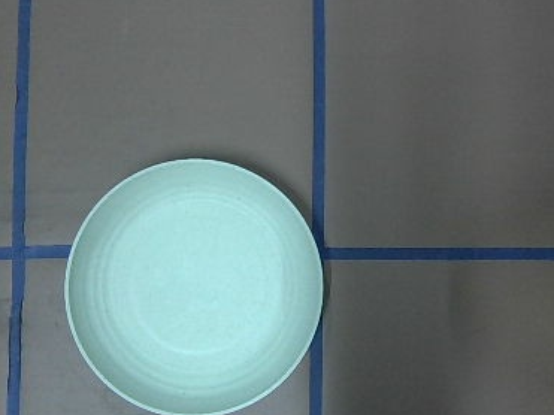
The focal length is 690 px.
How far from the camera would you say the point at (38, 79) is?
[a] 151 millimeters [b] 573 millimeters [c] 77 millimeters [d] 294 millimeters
[b]

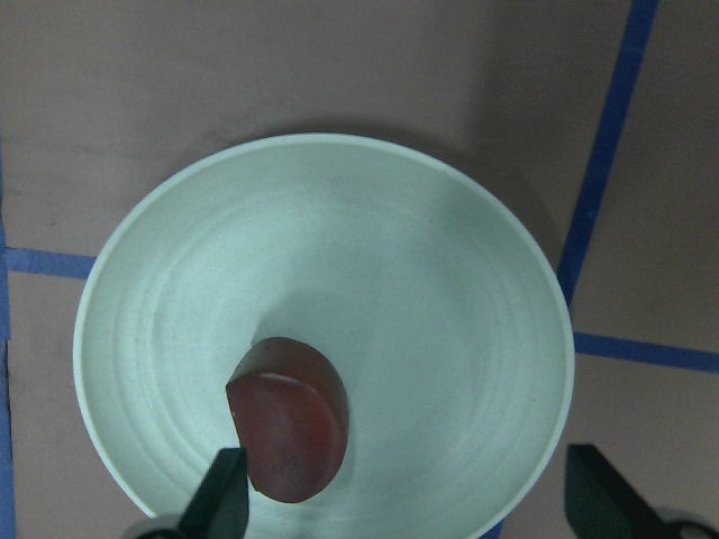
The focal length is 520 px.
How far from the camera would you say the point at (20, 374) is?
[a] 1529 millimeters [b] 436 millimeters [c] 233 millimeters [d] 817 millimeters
[c]

